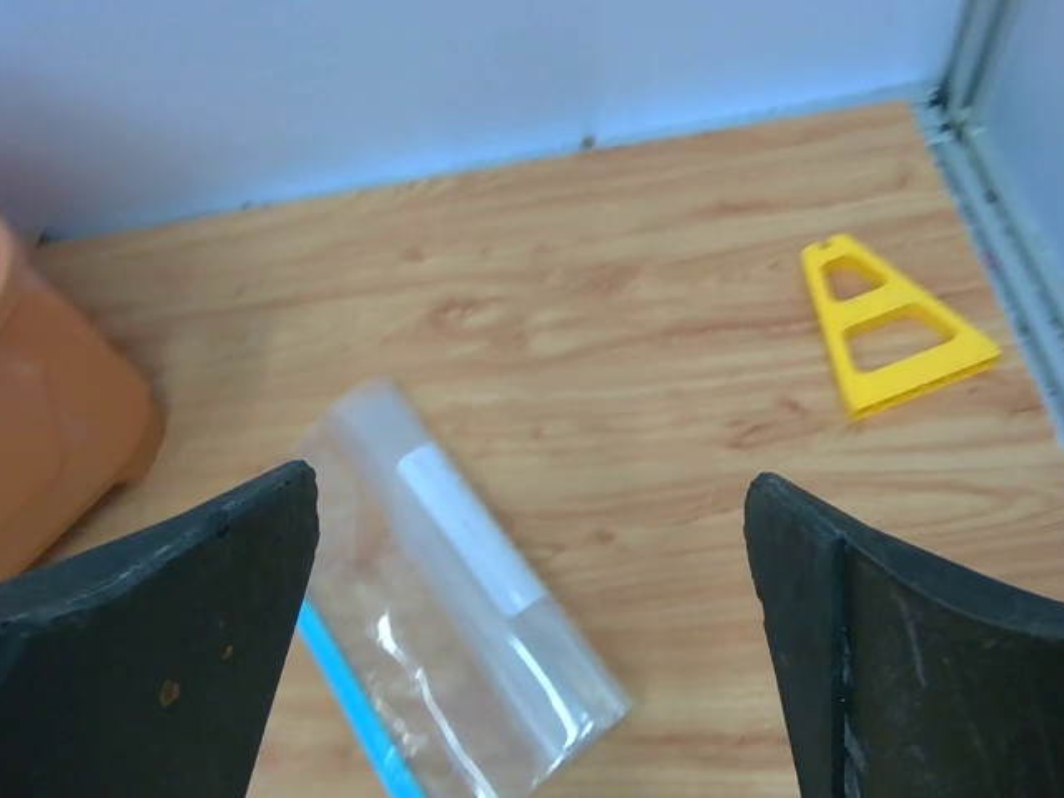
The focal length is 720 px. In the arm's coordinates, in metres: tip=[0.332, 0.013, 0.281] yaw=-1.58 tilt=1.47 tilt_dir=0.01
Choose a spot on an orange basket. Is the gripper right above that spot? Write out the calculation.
Orange basket: pixel (9, 416)
Where the gripper would land: (638, 710)
Error right in the picture: about -0.331 m
Error up in the picture: about 0.141 m
Picture right, in the arm's axes = (cos(yaw), sin(yaw)) = (cos(-1.58), sin(-1.58)) = (-0.009, -1.000)
Picture up, in the arm's axes = (-sin(yaw), cos(yaw)) = (1.000, -0.009)
Move = error right * picture right + error up * picture up = -0.331 * (-0.009, -1.000) + 0.141 * (1.000, -0.009) = (0.144, 0.330) m
Goal = tip + move = (0.332, 0.013) + (0.144, 0.330) = (0.476, 0.343) m
Length of the move = sqrt(0.144^2 + 0.330^2) = 0.360 m
Lined up (within 0.02 m)? 0.360 >= 0.02, so no
